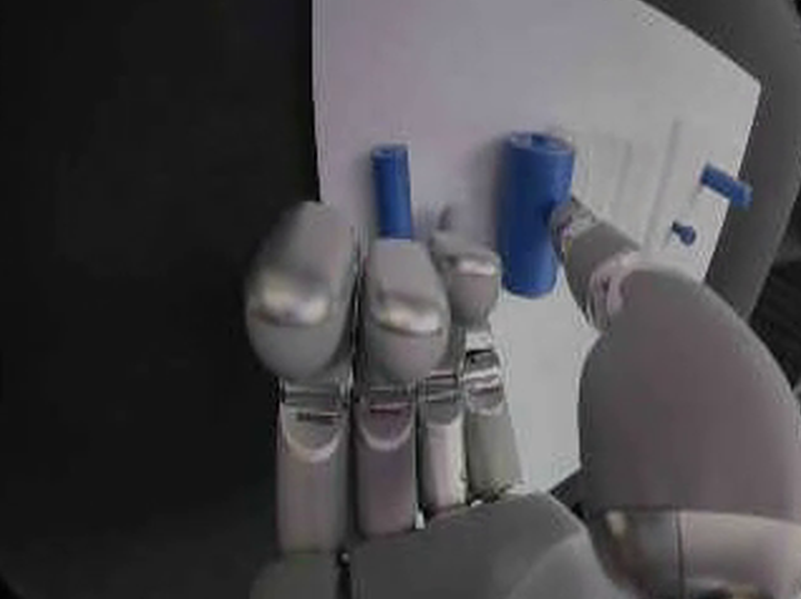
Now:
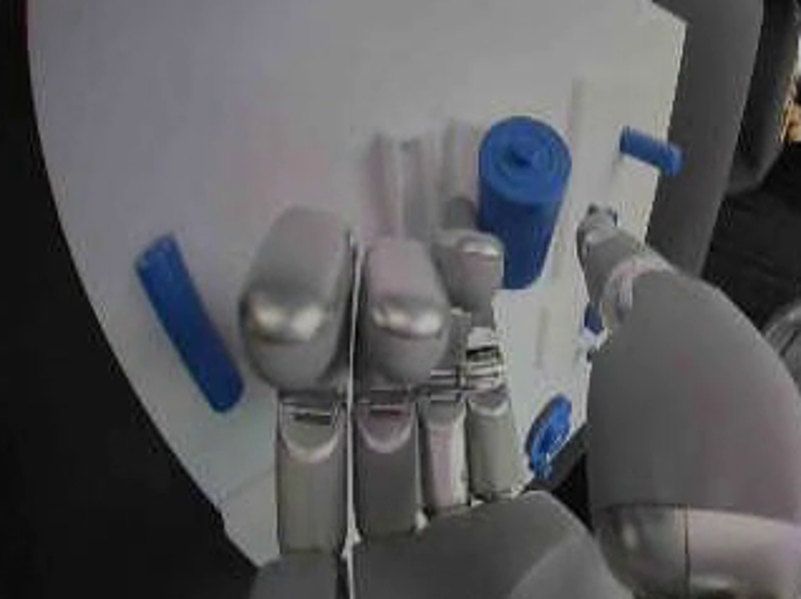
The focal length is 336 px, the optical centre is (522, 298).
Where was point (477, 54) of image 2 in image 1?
[618, 72]
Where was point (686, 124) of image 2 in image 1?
[754, 171]
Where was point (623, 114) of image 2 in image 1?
[707, 150]
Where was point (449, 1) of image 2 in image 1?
[607, 28]
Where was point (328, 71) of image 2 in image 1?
[528, 50]
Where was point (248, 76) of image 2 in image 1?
[477, 30]
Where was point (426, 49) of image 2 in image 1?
[589, 58]
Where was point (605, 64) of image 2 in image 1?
[698, 104]
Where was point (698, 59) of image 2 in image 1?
[768, 117]
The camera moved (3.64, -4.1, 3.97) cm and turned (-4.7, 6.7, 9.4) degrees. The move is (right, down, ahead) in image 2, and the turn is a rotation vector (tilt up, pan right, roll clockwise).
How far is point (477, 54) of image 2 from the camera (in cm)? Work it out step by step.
In image 1: (618, 72)
Lens distortion: too large to triangulate
Depth by eye ≈ 13.0 cm
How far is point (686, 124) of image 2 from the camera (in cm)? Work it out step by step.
In image 1: (754, 171)
Lens distortion: too large to triangulate
Depth by eye ≈ 32.1 cm
